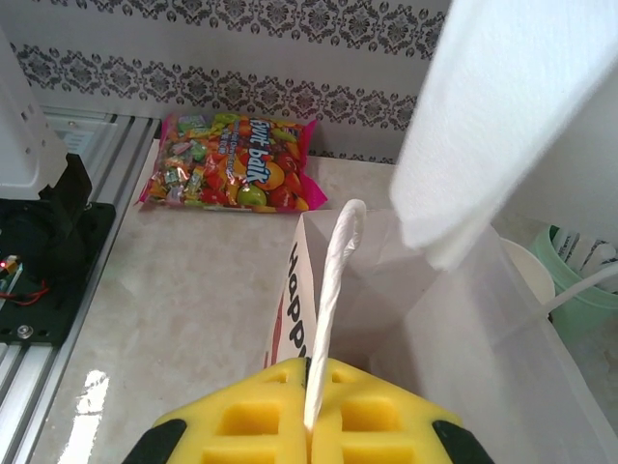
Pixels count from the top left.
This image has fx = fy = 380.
[INFO] camera range to the spot at pixel <212, 21>: 54.1 cm
[INFO] depth to the spot at pixel <402, 69>: 60.7 cm
[INFO] sensor-to-spot at pixel <262, 194> distance: 52.8 cm
[INFO] the spot at pixel <237, 163> distance to camera: 53.5 cm
[INFO] the spot at pixel <377, 157> depth: 74.1 cm
[INFO] the spot at pixel <39, 321> camera depth: 39.2 cm
[INFO] the spot at pixel <262, 194> → the spot at pixel <39, 321> length: 29.5 cm
